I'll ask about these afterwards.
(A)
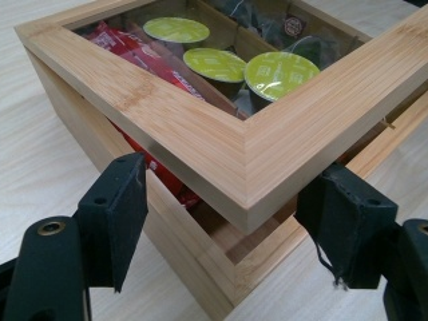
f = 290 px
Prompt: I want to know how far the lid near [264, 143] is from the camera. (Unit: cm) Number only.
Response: 7.7

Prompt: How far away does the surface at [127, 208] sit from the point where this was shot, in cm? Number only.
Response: 7.8

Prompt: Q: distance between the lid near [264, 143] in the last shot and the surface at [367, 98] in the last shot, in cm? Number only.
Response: 3.8

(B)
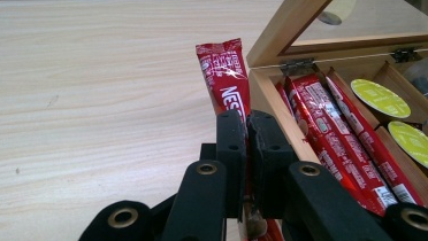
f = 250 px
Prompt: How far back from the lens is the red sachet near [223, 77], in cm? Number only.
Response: 11.4

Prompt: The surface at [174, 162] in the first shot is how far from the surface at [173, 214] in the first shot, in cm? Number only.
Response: 6.5

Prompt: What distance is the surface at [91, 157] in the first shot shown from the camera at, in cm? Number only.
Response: 22.8

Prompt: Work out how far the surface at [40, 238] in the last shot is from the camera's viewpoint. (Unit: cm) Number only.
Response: 18.7

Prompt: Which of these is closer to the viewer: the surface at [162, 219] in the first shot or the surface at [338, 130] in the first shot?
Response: surface at [338, 130] in the first shot

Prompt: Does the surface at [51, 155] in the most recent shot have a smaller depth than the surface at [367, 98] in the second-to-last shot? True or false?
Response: false

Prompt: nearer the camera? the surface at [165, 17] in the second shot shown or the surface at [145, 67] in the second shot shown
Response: surface at [145, 67] in the second shot shown

